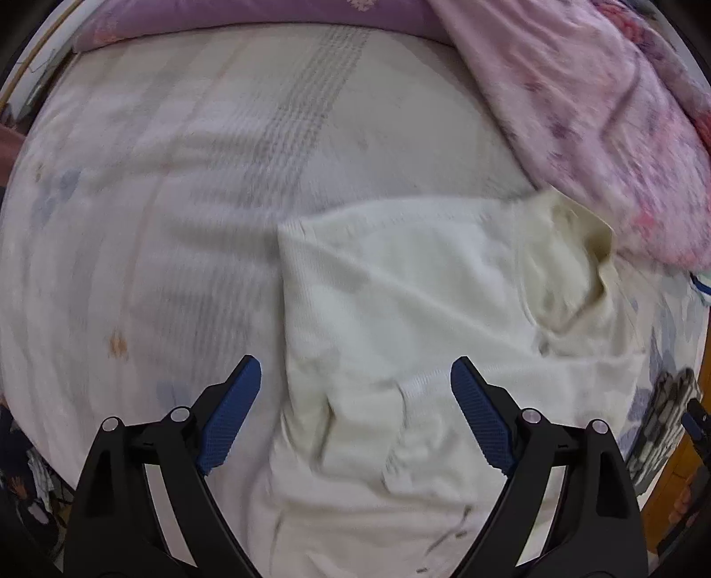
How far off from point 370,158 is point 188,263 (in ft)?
0.619

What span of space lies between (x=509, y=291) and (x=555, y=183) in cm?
14.9

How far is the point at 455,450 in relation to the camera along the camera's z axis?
21.9 cm

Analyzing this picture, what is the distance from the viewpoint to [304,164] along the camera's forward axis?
222mm

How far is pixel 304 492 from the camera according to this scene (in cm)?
19.0

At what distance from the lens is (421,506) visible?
8.41 inches

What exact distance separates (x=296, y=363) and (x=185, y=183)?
0.198 meters

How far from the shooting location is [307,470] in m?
0.196

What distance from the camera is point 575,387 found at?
0.790 ft

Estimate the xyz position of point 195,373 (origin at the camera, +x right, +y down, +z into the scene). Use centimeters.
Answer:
(-14.7, 7.9, 20.7)

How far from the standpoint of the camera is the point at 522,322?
0.755ft

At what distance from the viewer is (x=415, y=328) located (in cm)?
21.8

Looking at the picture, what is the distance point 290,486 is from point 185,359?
14.9 centimetres

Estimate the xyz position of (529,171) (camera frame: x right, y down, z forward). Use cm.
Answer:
(19.6, -13.0, 24.3)

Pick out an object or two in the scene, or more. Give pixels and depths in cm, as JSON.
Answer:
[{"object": "bed sheet", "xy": [177, 200], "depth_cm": 20.9}, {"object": "cream-white knit garment", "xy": [400, 320], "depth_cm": 21.7}]
